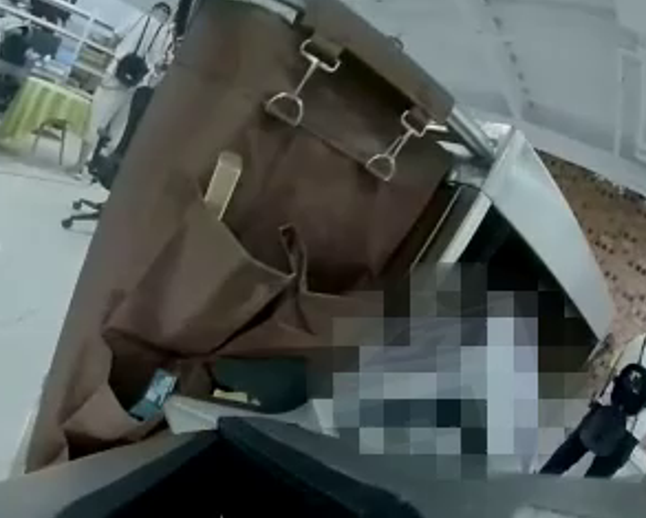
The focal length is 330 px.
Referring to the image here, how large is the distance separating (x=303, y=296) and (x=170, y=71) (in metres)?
0.213

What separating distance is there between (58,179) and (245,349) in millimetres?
2586

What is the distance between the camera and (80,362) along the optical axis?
27.4cm

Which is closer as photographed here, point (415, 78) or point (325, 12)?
point (325, 12)

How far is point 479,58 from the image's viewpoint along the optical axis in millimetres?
2912

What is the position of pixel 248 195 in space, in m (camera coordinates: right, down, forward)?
(-0.059, -0.052, 0.263)

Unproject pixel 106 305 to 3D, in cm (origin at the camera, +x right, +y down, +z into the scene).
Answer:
(-19.2, 4.5, 25.6)

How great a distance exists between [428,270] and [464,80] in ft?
12.745

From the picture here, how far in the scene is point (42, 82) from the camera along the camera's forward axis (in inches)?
69.74

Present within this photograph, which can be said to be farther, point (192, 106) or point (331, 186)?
point (331, 186)

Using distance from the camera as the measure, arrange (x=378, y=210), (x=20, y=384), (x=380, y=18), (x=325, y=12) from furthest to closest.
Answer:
(x=380, y=18) → (x=20, y=384) → (x=378, y=210) → (x=325, y=12)

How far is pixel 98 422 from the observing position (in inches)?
11.73

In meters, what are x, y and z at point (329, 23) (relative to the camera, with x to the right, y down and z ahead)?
(0.015, -0.165, 0.213)

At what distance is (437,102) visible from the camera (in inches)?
11.05

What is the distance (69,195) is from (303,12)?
240.7 cm

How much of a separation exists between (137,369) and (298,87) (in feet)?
1.011

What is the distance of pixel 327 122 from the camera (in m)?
0.260

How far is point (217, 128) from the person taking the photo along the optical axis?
9.04 inches

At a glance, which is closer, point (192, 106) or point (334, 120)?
point (192, 106)

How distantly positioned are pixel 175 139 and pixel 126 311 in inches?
6.28

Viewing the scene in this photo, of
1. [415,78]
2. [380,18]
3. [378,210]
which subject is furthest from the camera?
[380,18]

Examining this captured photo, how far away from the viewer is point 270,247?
0.918ft

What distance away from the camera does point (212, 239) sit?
0.721 feet
